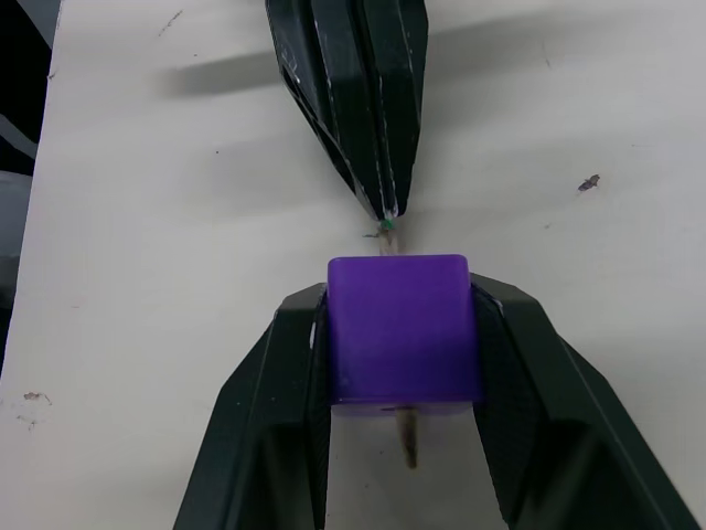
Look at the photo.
Input: Work out how far the spot at pixel x=488, y=229 is from the purple block @ x=399, y=327. Use cm. Round it. Return JSON.
Output: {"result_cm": 5}
Input: Okay, the purple block @ x=399, y=327 versus the spot at pixel x=98, y=85: which one's closer to the camera? Return JSON.
Output: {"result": "purple block @ x=399, y=327"}
Input: Of the two, the spot at pixel x=407, y=149 and the spot at pixel x=602, y=167, which is closest to the camera? Return JSON.
Output: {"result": "spot at pixel x=407, y=149"}
Input: How far is the spot at pixel x=613, y=147 away from the spot at pixel x=98, y=85? Use cm. Round it. Return JSON.
Output: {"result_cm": 17}
Input: Under 5 centimeters from the camera, the spot at pixel x=606, y=219? Return JSON.
Output: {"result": false}
Input: what depth is the spot at pixel x=488, y=229 at
Use cm. Round it. Return JSON.
Output: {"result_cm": 12}
Input: The spot at pixel x=100, y=19 is how far from the camera? Use cm. Round it. Return JSON.
Output: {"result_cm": 16}
